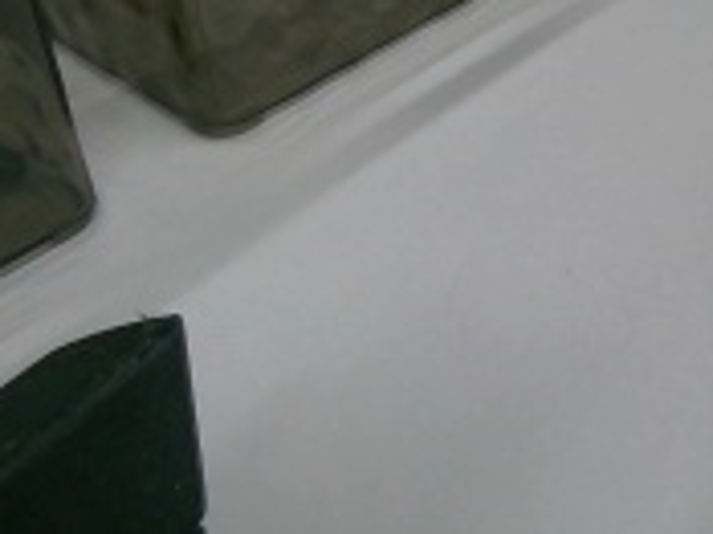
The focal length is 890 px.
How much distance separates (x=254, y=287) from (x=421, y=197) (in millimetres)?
46

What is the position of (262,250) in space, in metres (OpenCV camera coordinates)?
(-0.019, -0.004, 0.205)

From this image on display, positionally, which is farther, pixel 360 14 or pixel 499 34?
pixel 499 34

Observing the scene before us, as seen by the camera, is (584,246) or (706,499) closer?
(706,499)

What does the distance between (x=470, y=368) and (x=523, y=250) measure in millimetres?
36

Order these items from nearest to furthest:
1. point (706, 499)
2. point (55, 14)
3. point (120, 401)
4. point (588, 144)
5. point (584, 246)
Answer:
point (120, 401) → point (706, 499) → point (584, 246) → point (588, 144) → point (55, 14)

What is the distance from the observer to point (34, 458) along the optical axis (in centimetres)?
7.1

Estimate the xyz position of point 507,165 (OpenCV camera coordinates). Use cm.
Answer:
(3.9, -2.6, 22.3)

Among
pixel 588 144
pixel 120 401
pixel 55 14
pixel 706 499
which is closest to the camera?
pixel 120 401

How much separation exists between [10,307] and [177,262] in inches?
1.29

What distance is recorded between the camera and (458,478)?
0.529ft

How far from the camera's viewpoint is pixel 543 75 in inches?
9.84

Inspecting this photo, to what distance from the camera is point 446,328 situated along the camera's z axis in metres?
0.19

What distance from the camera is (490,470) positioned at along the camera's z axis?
0.16 m

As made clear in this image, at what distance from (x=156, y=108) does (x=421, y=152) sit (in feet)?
0.23

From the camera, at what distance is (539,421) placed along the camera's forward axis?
16.8cm

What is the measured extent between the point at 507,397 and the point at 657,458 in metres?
0.03

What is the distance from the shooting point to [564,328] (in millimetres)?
184

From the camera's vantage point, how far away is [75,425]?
0.07 metres

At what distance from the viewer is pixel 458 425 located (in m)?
0.17

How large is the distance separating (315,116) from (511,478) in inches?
4.62

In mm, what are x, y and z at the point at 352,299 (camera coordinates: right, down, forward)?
(0, 7, 193)

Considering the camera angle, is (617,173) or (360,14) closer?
(617,173)
